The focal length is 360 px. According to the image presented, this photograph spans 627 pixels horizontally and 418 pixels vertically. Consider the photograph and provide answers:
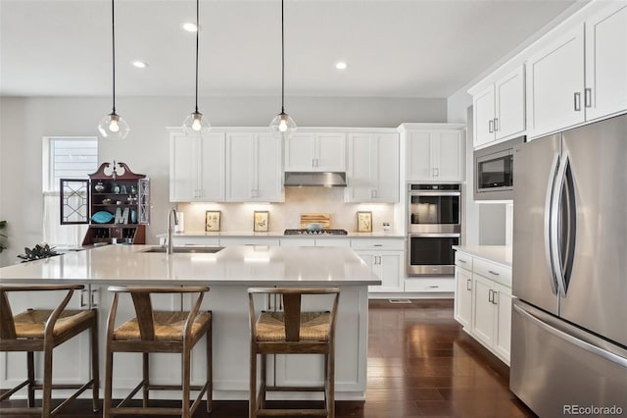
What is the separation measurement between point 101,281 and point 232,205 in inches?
139

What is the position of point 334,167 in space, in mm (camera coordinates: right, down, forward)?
(309, -611, 5223)

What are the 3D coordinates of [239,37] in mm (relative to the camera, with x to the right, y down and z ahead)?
(-739, -1709, 3561)

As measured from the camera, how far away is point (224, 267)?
2.43m

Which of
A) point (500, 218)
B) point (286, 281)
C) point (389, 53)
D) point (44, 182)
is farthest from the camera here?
point (44, 182)

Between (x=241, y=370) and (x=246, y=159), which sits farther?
(x=246, y=159)

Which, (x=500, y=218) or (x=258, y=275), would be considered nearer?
(x=258, y=275)

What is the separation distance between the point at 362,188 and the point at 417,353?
2584 mm

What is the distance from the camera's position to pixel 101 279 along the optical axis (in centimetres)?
207

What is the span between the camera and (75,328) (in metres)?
2.11

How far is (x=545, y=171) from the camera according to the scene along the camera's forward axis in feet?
6.92

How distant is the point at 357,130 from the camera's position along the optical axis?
522 centimetres

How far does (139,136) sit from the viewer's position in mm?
5527

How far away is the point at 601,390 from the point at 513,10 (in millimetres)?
2904

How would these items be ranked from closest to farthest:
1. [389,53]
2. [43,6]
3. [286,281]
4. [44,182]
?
[286,281] < [43,6] < [389,53] < [44,182]

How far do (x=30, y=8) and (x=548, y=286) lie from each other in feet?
14.8

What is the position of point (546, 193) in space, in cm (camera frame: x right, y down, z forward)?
(136, -9, 208)

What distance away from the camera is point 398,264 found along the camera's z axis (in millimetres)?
5020

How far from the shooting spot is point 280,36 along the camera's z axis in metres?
3.53

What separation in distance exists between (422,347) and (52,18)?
4.57 metres

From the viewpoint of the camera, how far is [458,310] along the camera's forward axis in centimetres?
382

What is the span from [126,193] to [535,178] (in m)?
5.12

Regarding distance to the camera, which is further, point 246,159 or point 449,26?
point 246,159
